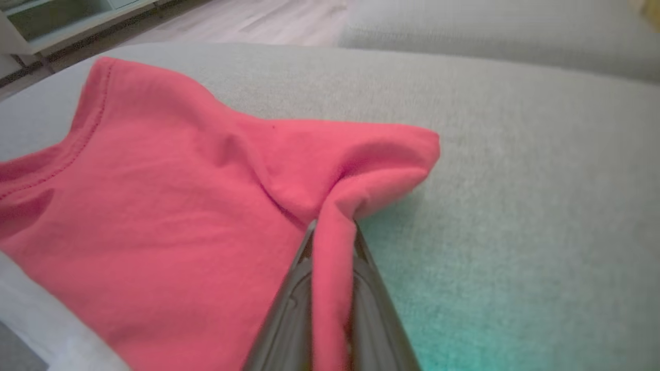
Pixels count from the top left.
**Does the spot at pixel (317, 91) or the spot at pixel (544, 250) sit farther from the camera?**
The spot at pixel (317, 91)

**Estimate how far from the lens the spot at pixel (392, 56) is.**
About 25.7 centimetres

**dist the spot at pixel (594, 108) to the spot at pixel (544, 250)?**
About 14.5 centimetres

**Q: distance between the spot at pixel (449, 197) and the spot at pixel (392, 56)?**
About 19.6 centimetres

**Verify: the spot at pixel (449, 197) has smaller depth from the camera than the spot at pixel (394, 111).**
Yes

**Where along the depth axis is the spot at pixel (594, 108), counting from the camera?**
About 17.2 centimetres

